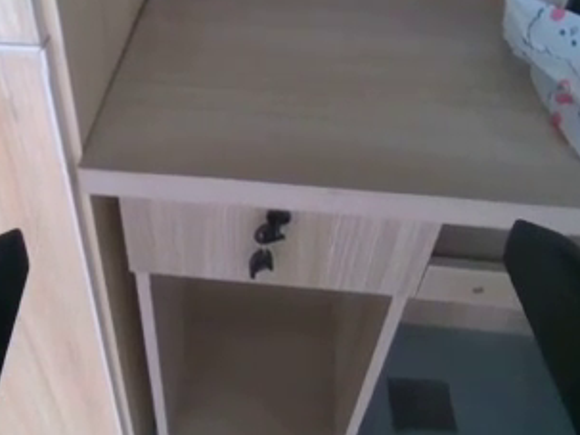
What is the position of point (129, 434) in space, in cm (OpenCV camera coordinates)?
(-22.8, 30.8, 84.6)

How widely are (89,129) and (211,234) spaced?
0.145 m

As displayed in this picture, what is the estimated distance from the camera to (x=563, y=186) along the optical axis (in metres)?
0.569

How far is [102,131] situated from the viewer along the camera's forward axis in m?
0.556

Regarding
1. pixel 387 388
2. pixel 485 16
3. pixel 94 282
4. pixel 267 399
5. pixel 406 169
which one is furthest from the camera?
pixel 387 388

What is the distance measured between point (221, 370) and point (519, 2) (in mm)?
681

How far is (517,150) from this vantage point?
598 millimetres

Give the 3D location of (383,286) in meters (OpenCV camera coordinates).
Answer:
(0.090, 0.070, 0.635)

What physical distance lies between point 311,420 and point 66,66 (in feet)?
2.286

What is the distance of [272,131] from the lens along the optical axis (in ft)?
1.906

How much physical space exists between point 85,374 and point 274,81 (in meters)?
0.406

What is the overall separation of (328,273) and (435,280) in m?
0.103

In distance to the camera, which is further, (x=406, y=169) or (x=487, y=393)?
(x=487, y=393)

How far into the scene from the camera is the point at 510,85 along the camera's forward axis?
0.671 meters

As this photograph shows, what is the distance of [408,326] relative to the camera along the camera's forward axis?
1262 millimetres

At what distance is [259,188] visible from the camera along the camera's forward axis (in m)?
0.533

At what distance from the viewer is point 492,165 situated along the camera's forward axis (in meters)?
0.579

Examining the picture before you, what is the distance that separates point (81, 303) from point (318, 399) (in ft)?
1.631

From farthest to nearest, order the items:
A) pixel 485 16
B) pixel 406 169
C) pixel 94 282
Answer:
pixel 485 16, pixel 94 282, pixel 406 169

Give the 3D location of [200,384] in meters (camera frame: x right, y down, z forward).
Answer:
(-0.148, 0.272, 0.992)

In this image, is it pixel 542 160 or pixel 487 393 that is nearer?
pixel 542 160

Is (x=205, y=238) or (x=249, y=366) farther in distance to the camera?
(x=249, y=366)

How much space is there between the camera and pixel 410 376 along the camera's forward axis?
46.65 inches
